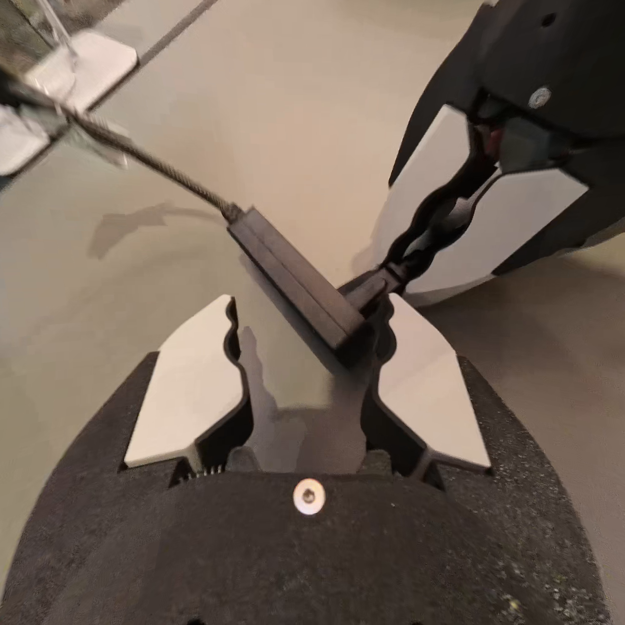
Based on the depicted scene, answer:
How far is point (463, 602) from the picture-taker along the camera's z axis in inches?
1.50

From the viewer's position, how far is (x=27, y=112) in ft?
0.531

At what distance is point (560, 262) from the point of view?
0.157 m

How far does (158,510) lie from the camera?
0.047 metres

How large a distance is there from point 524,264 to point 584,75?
6.2cm

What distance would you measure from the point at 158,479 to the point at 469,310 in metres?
0.169

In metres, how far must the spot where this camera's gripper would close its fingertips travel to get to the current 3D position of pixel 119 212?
0.225

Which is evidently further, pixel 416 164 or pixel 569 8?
pixel 416 164

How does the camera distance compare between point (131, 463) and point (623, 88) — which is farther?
point (623, 88)

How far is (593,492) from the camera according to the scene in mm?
123

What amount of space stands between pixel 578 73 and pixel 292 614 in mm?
159

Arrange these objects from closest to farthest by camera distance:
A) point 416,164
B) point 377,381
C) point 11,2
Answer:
point 377,381, point 416,164, point 11,2

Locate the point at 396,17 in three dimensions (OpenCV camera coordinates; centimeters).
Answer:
(8.3, -29.0, 25.8)

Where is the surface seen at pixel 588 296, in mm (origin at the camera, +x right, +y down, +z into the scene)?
(157, -9, 149)

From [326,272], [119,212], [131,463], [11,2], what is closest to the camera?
[131,463]

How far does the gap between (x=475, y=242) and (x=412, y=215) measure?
3.4 cm

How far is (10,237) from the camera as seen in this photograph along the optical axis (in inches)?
10.50

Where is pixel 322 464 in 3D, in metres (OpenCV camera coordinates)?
(0.005, 0.086, 0.148)

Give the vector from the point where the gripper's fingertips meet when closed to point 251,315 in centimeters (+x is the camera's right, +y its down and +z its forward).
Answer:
(-4.3, 1.1, 4.3)

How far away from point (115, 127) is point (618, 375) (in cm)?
47.4

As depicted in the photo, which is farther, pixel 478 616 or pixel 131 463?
pixel 131 463

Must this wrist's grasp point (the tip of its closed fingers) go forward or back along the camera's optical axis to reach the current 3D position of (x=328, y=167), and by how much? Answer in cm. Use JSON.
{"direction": "forward", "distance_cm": 7.2}

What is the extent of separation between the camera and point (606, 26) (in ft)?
0.264

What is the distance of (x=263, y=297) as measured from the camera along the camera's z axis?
190 mm

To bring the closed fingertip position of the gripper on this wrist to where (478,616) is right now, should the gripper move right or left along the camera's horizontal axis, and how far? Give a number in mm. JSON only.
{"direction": "right", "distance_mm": 24}

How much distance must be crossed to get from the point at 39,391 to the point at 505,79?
0.333m

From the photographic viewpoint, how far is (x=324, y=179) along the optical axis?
0.213 m
